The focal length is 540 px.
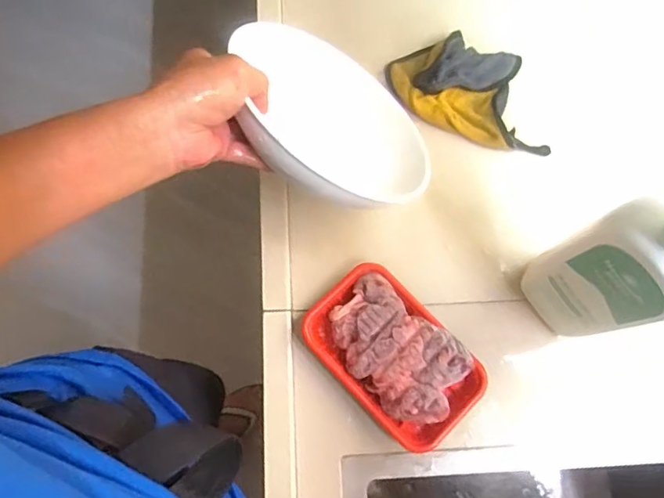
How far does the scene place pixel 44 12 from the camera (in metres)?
1.704

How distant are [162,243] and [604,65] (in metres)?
1.083

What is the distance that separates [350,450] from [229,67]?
0.370 meters

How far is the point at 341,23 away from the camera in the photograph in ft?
3.007

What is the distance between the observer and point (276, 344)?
1.813 ft

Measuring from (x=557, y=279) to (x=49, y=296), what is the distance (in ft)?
4.231

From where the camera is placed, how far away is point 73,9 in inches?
66.73

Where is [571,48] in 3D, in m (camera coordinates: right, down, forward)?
(0.383, -0.320, 0.855)

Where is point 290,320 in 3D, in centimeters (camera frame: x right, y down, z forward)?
(-4.4, 7.4, 55.7)

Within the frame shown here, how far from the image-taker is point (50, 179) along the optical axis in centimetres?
35.8

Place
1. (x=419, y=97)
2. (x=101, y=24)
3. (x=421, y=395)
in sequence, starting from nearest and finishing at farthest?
(x=421, y=395) < (x=419, y=97) < (x=101, y=24)

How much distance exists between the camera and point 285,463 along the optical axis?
0.519m

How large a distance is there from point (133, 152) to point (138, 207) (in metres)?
1.082

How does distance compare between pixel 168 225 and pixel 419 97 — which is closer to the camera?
pixel 419 97

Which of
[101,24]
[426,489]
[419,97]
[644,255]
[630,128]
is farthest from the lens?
[101,24]

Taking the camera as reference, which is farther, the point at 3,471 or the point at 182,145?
the point at 182,145

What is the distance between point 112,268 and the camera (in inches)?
55.50

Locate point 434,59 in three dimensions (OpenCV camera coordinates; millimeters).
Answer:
(120, -222, 626)

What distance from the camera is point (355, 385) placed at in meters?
0.530

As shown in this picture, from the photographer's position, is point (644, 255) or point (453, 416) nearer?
point (644, 255)

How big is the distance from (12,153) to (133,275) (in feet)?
3.685

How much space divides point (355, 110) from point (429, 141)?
0.351 feet

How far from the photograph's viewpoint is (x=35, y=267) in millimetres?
1373
